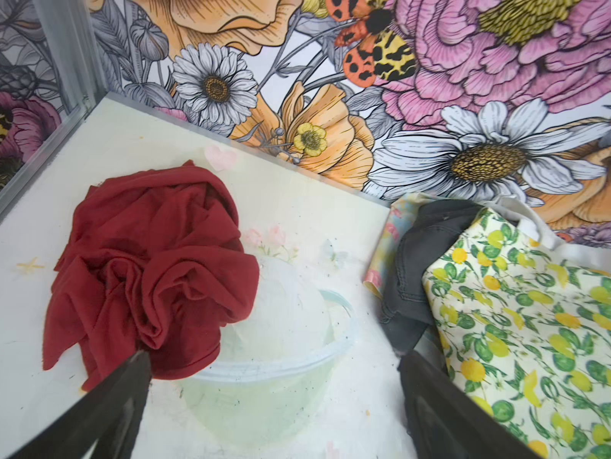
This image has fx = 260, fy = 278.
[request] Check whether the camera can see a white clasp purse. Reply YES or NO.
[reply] NO
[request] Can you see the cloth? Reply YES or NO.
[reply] YES
